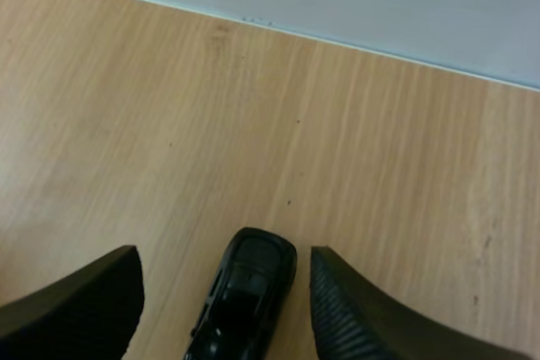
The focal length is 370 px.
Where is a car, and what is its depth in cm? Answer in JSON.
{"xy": [232, 334], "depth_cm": 13.0}
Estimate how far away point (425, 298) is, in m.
0.144
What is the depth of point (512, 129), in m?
0.161
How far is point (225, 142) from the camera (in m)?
0.172
